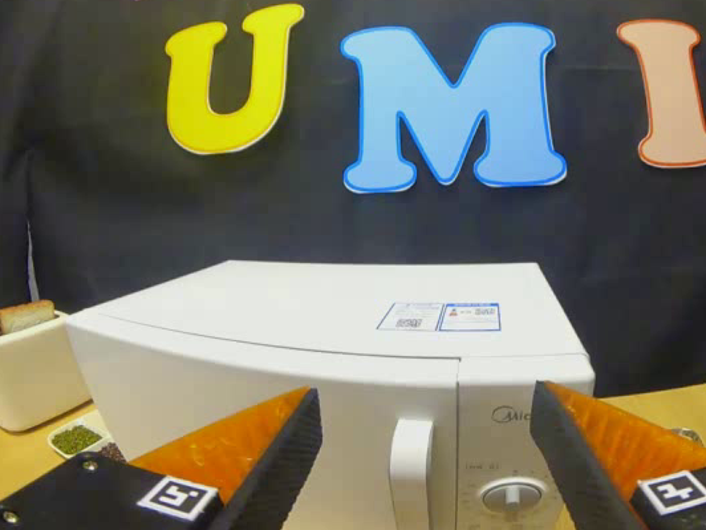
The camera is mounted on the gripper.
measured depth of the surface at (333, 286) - 40 centimetres.
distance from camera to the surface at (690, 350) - 54 centimetres.
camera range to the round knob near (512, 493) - 21 centimetres.
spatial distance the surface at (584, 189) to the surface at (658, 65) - 28 centimetres.
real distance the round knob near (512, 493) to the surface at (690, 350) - 56 centimetres.
